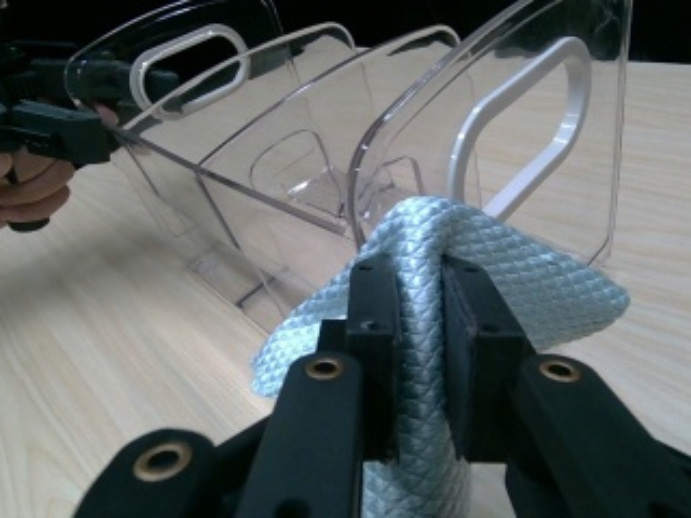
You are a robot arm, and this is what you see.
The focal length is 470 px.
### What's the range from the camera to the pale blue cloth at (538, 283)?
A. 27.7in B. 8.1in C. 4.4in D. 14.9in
C

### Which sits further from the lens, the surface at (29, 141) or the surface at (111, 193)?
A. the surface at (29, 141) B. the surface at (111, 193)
B

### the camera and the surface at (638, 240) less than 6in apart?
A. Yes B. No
B

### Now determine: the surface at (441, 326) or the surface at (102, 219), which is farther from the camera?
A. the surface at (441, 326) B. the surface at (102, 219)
B

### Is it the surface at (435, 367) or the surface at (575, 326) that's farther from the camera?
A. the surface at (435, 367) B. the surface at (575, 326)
B

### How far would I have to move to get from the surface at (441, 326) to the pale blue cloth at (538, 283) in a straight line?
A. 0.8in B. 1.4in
B

